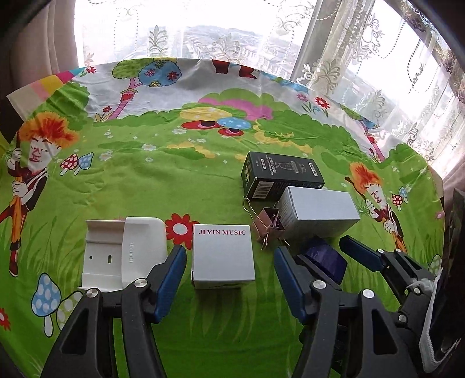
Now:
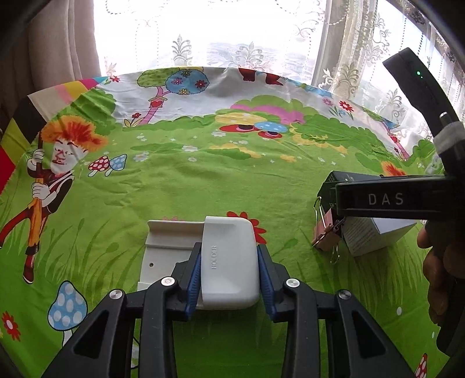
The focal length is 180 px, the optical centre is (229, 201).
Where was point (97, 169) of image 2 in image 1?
[67, 167]
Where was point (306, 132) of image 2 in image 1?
[271, 129]
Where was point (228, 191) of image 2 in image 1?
[176, 193]
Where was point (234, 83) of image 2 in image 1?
[206, 75]
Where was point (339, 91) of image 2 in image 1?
[317, 86]
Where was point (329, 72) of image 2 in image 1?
[309, 67]
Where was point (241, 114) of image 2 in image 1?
[207, 109]
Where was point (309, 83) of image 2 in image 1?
[286, 76]
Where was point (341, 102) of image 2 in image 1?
[318, 98]
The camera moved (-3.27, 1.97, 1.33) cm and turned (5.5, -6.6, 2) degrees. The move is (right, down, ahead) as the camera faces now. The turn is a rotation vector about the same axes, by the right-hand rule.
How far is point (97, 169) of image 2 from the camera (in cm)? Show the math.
Same point in image 1: (67, 167)
Lens distortion: too large to triangulate
Depth ≈ 18.4 cm
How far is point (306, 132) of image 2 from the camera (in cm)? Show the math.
Same point in image 1: (271, 129)
Lens distortion: too large to triangulate
Depth ≈ 27.3 cm
